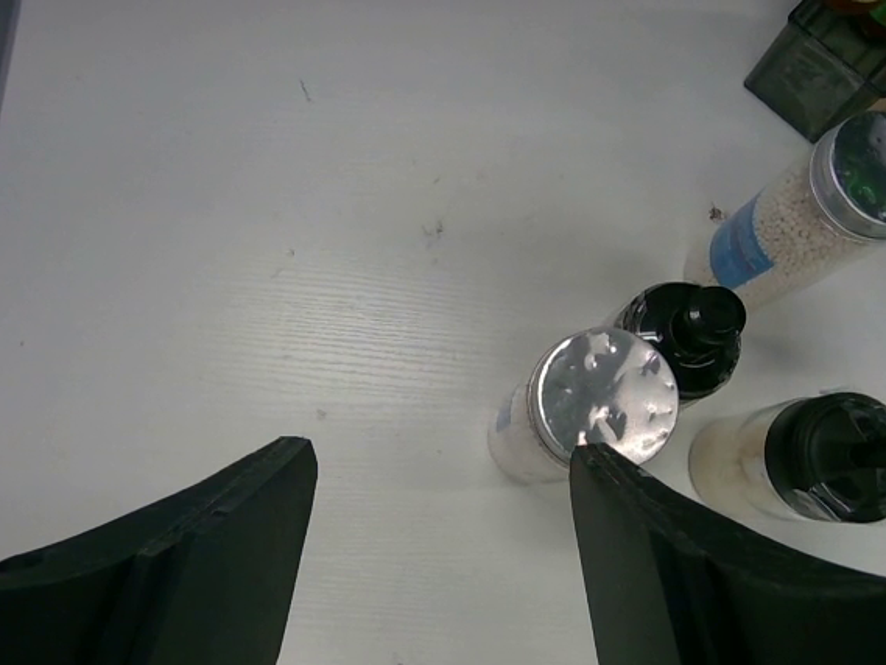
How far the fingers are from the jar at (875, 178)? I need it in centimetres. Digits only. 24
